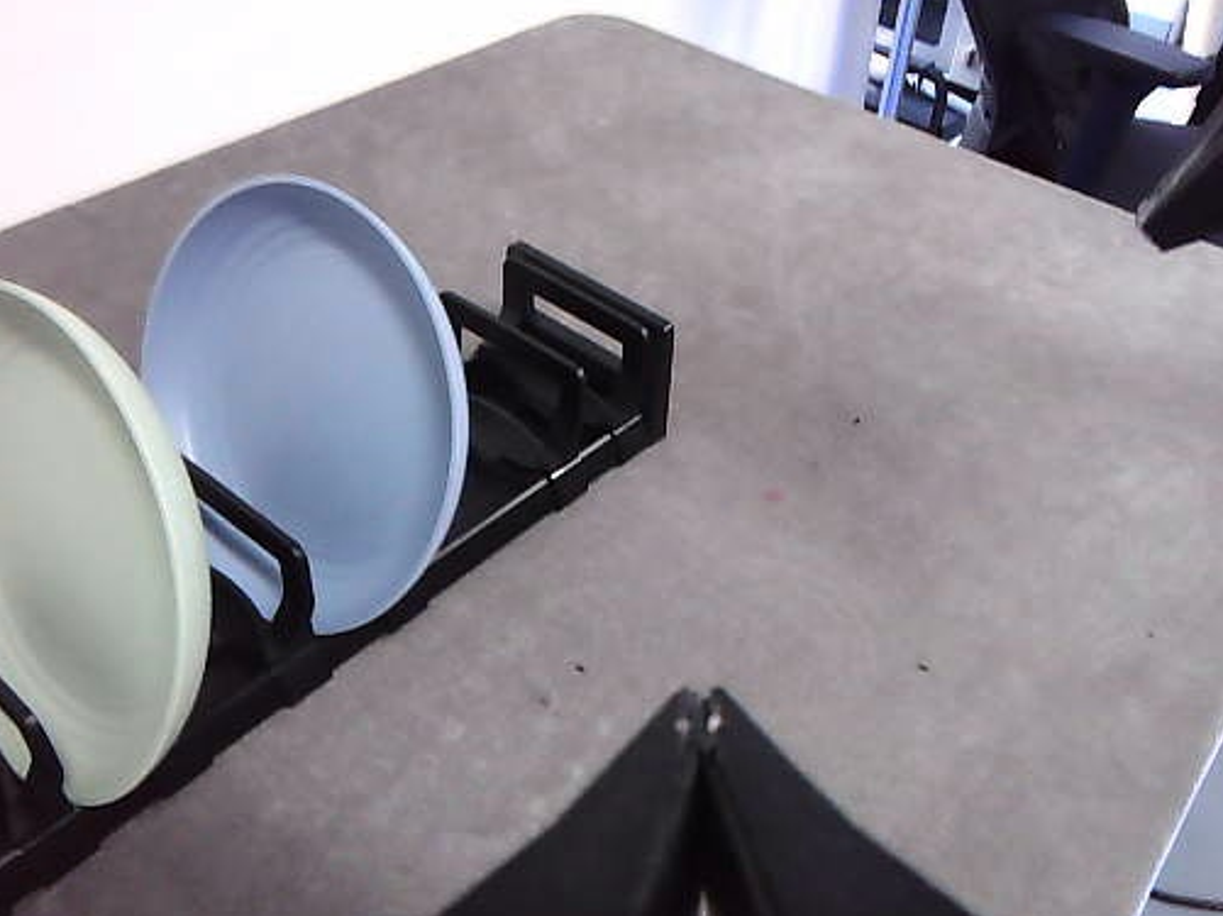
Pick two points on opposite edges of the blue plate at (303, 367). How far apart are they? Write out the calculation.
Real size ≈ 19.0 cm
Edges: (196, 217), (440, 544)
Size in pixels = √((440 − 196)² + (544 − 217)²) = 408 px
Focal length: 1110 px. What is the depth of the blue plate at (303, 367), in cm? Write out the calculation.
Depth = focal length × real size / size in pixels = 1110 × 19.0 / 408 = 51.7 cm
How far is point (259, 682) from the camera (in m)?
0.480
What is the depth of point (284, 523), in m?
0.517
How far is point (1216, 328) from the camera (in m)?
0.777
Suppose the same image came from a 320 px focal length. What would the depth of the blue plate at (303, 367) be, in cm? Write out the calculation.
Depth = focal length × real size / size in pixels = 320 × 19.0 / 408 = 14.9 cm
